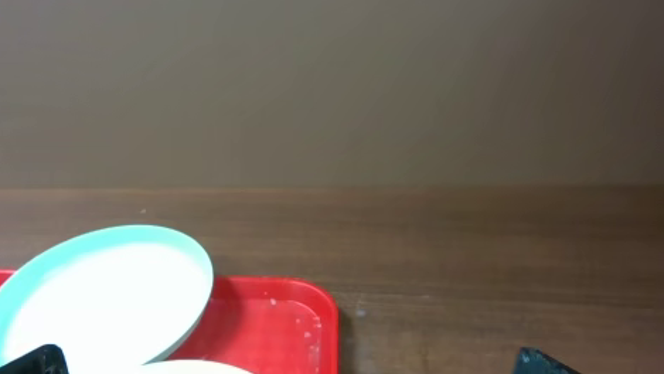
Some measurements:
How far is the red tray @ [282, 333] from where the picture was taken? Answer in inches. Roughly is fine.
14 in
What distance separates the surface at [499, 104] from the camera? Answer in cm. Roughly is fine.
58 cm
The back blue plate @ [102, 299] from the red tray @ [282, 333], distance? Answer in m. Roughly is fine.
0.17 m
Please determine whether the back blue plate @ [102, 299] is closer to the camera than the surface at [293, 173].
Yes
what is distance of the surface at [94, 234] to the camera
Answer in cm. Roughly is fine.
42 cm
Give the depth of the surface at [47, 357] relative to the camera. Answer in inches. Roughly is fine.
3 in
